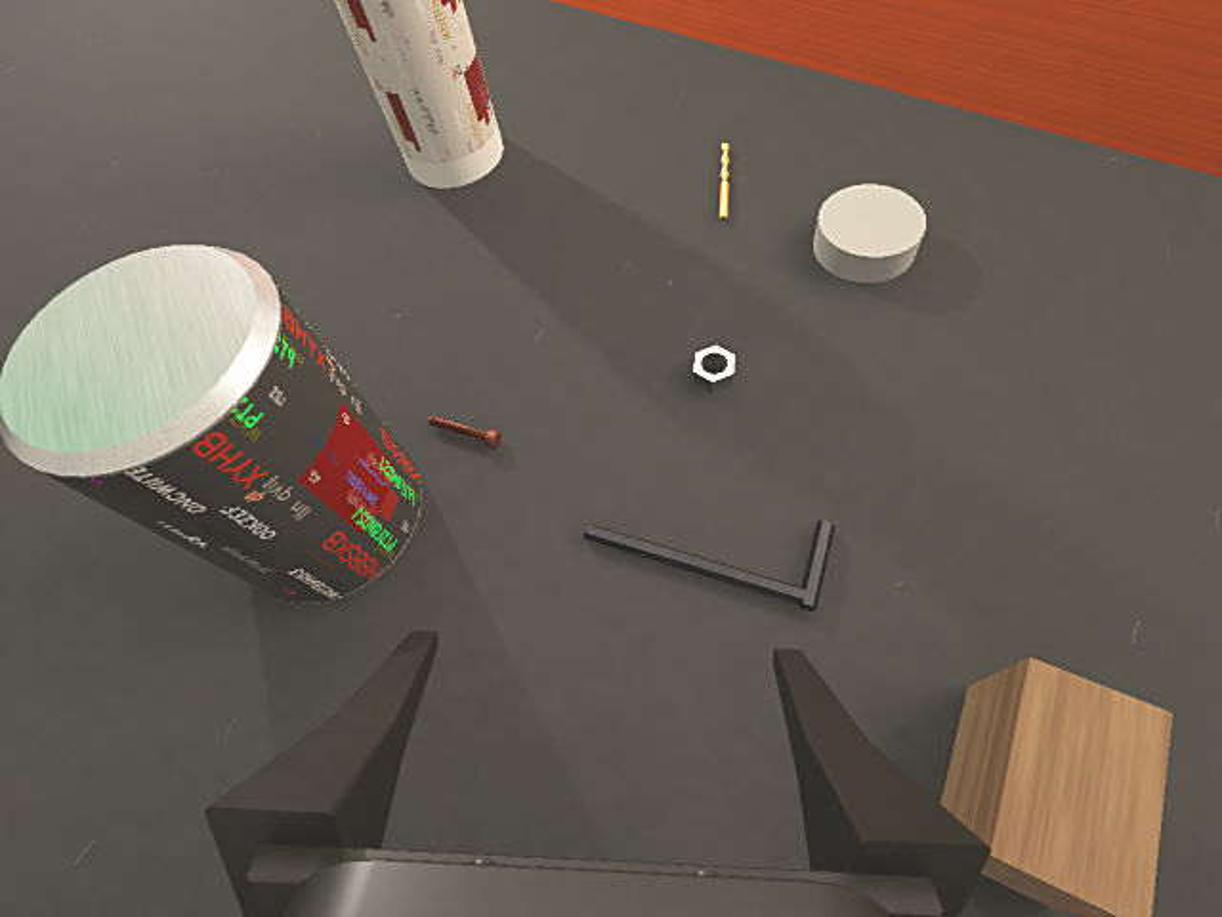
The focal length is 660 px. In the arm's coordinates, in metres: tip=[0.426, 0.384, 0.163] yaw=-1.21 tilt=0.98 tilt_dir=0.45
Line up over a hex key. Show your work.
Hex key: pixel (732, 574)
Where the gripper would land if it went straight down: (628, 691)
Gap right in the picture: about 0.035 m
Gap up in the picture: about 0.039 m
Picture right, in the arm's axes = (cos(yaw), sin(yaw)) = (cos(-1.21), sin(-1.21)) = (0.353, -0.936)
Picture up, in the arm's axes = (-sin(yaw), cos(yaw)) = (0.936, 0.353)
Move = gap right * picture right + gap up * picture up = 0.035 * (0.353, -0.936) + 0.039 * (0.936, 0.353) = (0.049, -0.019) m
Target = tip + move = (0.426, 0.384) + (0.049, -0.019) = (0.475, 0.365) m
Length of the move = sqrt(0.049^2 + (-0.019)^2) = 0.053 m
Lined up before the move (within 0.02 m)? 0.053 >= 0.02, so no
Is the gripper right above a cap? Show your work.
Cap: pixel (869, 234)
Where the gripper would land if it went straight down: (628, 691)
Gap right in the picture: about 0.099 m
Gap up in the picture: about 0.187 m
Picture right, in the arm's axes = (cos(yaw), sin(yaw)) = (cos(-1.21), sin(-1.21)) = (0.353, -0.936)
Picture up, in the arm's axes = (-sin(yaw), cos(yaw)) = (0.936, 0.353)
Move = gap right * picture right + gap up * picture up = 0.099 * (0.353, -0.936) + 0.187 * (0.936, 0.353) = (0.210, -0.027) m
Target = tip + move = (0.426, 0.384) + (0.210, -0.027) = (0.636, 0.357) m
Length of the move = sqrt(0.210^2 + (-0.027)^2) = 0.212 m
Lined up (within 0.02 m)? 0.212 >= 0.02, so no
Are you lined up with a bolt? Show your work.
Bolt: pixel (485, 436)
Where the gripper would land if it went straight down: (628, 691)
Gap right in the picture: about -0.060 m
Gap up in the picture: about 0.095 m
Picture right, in the arm's axes = (cos(yaw), sin(yaw)) = (cos(-1.21), sin(-1.21)) = (0.353, -0.936)
Picture up, in the arm's axes = (-sin(yaw), cos(yaw)) = (0.936, 0.353)
Move = gap right * picture right + gap up * picture up = -0.060 * (0.353, -0.936) + 0.095 * (0.936, 0.353) = (0.068, 0.090) m
Target = tip + move = (0.426, 0.384) + (0.068, 0.090) = (0.494, 0.474) m
Length of the move = sqrt(0.068^2 + 0.090^2) = 0.113 m
Lined up (within 0.02 m)? 0.113 >= 0.02, so no
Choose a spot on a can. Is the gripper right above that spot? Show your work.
Can: pixel (212, 423)
Where the gripper would land if it went straight down: (628, 691)
Gap right in the picture: about -0.091 m
Gap up in the picture: about 0.041 m
Picture right, in the arm's axes = (cos(yaw), sin(yaw)) = (cos(-1.21), sin(-1.21)) = (0.353, -0.936)
Picture up, in the arm's axes = (-sin(yaw), cos(yaw)) = (0.936, 0.353)
Move = gap right * picture right + gap up * picture up = -0.091 * (0.353, -0.936) + 0.041 * (0.936, 0.353) = (0.006, 0.100) m
Target = tip + move = (0.426, 0.384) + (0.006, 0.100) = (0.432, 0.484) m
Length of the move = sqrt(0.006^2 + 0.100^2) = 0.100 m
Lined up (within 0.02 m)? 0.100 >= 0.02, so no
